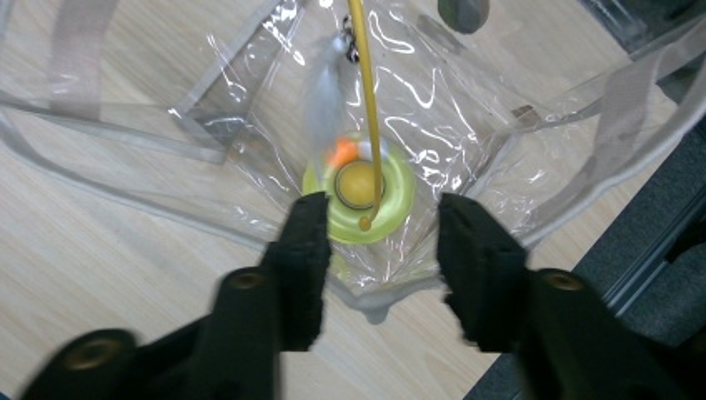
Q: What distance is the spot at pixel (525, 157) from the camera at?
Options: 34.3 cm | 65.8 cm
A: 34.3 cm
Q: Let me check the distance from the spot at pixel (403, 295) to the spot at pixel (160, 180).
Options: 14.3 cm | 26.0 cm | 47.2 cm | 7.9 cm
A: 26.0 cm
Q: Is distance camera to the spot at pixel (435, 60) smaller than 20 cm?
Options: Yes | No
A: No
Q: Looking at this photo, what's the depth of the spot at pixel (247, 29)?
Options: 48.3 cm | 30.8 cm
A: 30.8 cm
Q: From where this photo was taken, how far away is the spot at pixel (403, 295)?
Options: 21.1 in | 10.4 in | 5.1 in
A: 5.1 in
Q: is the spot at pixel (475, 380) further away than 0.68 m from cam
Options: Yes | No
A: No
